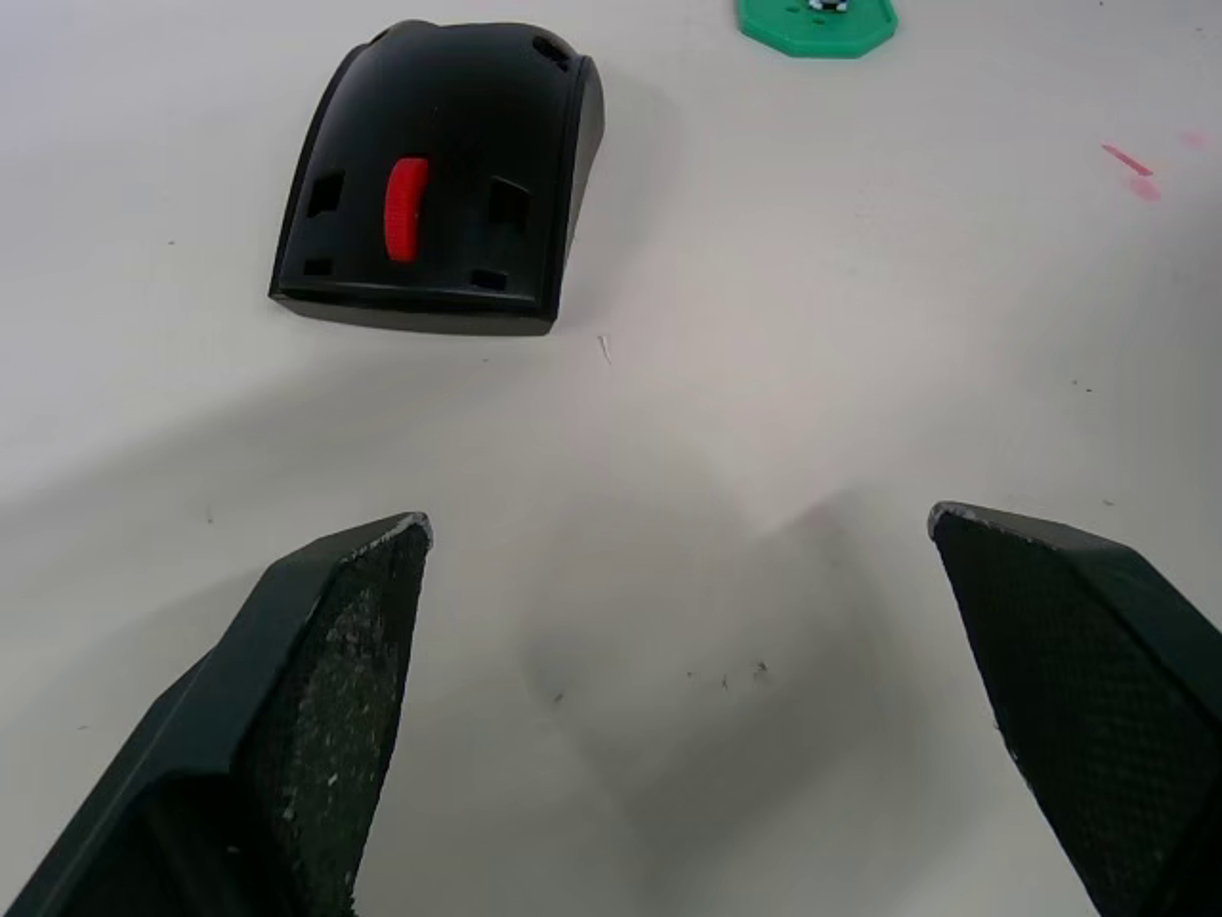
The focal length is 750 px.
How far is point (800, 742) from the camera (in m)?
0.11
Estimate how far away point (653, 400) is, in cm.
14.2
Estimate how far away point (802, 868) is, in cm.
9.9
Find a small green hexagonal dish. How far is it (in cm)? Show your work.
Location: (799, 39)
Edge pixels: (741, 28), (896, 28)
Span in the image = 896 − 741 = 155 px
Real span ≈ 4.5 cm
Depth = focal length × real span ÷ span in the image = 750 × 4.5 ÷ 155 = 21.8 cm
